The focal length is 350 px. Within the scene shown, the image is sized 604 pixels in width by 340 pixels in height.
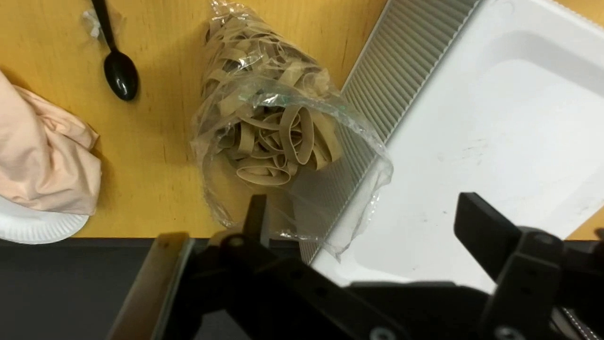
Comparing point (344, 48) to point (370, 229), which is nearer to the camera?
point (370, 229)

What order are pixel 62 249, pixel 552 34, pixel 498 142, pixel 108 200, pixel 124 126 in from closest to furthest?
pixel 552 34, pixel 498 142, pixel 124 126, pixel 108 200, pixel 62 249

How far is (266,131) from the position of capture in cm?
31.2

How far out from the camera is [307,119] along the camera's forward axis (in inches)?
11.56

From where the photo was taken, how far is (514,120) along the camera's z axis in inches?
12.66

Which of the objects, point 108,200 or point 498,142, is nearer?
point 498,142

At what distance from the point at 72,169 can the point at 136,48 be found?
0.542 feet

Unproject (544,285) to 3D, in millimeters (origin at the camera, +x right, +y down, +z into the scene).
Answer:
(57, 27, 82)

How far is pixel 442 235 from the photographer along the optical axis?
0.404m

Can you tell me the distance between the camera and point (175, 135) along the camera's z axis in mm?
479

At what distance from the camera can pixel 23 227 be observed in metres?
0.536

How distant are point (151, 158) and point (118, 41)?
6.42 inches

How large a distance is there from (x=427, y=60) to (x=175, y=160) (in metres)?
0.365

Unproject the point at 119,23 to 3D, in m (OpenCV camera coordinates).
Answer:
(-0.206, -0.165, 0.392)

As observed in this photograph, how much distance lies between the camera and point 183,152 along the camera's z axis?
49.5cm

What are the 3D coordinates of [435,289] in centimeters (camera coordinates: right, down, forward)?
(3.5, 3.1, 9.0)

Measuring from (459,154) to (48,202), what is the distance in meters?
0.478

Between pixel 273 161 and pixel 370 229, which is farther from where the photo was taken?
pixel 370 229

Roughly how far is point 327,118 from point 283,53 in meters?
0.069

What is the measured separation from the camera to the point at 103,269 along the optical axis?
578 millimetres

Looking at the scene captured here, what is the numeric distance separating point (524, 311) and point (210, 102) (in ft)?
0.822

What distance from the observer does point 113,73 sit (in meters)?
0.408

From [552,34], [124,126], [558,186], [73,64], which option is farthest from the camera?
[124,126]
